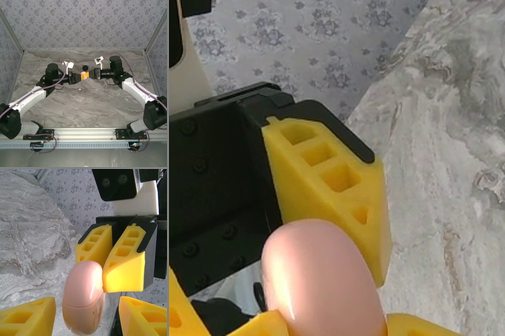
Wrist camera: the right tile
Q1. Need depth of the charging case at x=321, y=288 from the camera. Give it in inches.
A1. 3.3

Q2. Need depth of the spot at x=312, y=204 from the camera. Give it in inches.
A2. 4.9

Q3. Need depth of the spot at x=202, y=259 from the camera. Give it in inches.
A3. 6.6

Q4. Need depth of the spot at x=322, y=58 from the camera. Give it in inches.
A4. 28.3

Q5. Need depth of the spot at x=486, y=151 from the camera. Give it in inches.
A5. 17.4

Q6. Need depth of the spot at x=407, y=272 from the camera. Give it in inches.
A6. 18.1

